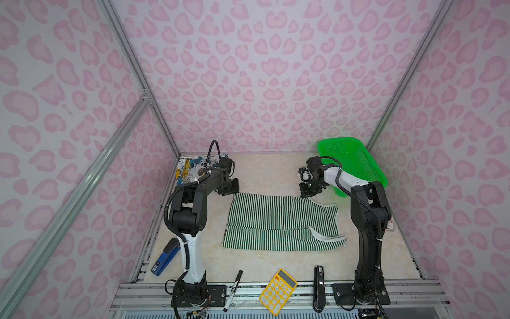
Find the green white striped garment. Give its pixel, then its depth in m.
(290, 223), 0.934 m
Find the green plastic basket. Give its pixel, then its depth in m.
(350, 151), 1.208 m
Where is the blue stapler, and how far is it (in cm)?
(166, 257), 80.4 cm
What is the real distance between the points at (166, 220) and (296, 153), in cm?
88.9
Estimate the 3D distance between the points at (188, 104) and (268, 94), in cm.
41.4
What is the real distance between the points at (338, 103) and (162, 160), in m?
1.000
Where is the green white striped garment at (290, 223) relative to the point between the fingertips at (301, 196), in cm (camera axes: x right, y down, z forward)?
-6.4, 11.6, -7.7
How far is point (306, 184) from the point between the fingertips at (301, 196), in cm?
11.1
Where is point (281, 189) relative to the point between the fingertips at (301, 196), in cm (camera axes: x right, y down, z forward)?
-9.6, -3.0, 5.0
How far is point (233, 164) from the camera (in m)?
0.902
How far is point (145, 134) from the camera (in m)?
0.964
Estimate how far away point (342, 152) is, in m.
1.206
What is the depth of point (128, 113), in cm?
83.1
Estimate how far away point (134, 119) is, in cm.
81.6
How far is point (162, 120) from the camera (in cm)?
105.2
